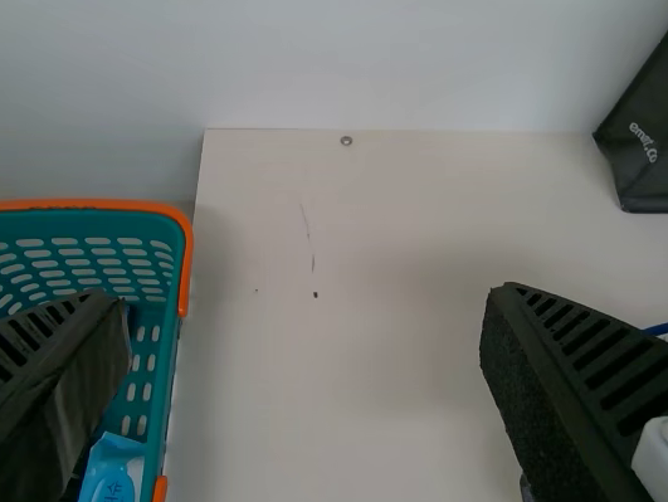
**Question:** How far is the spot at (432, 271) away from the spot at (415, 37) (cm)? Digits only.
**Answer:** 24.1

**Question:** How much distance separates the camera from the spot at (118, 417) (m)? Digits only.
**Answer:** 0.548

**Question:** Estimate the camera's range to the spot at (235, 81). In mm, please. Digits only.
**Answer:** 535

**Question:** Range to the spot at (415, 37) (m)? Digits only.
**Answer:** 0.503

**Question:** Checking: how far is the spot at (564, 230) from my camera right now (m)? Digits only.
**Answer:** 0.543

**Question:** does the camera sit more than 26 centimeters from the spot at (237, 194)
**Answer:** Yes.

